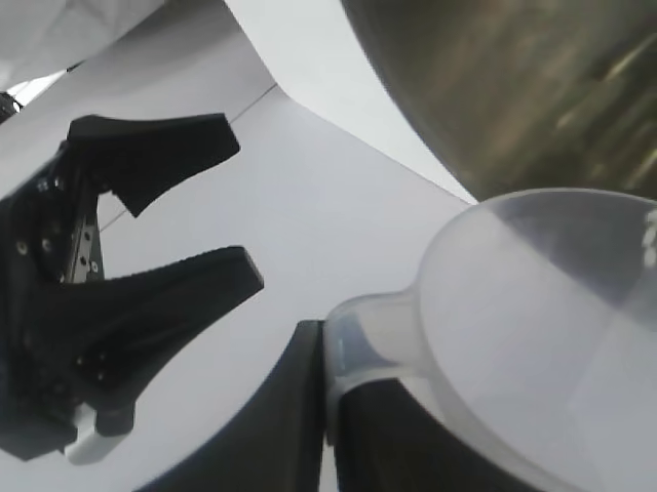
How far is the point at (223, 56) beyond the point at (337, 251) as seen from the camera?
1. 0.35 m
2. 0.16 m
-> 1
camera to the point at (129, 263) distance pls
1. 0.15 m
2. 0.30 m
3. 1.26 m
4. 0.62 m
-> 4
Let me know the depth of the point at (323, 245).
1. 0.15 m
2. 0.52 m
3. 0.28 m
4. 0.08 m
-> 2
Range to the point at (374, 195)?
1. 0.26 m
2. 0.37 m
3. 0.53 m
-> 3
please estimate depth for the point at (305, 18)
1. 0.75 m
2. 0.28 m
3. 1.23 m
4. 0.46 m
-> 4
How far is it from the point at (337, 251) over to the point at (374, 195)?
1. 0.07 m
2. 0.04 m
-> 1
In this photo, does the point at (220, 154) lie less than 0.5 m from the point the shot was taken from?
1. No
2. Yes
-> 2
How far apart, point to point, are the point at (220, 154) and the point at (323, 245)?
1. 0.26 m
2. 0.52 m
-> 1
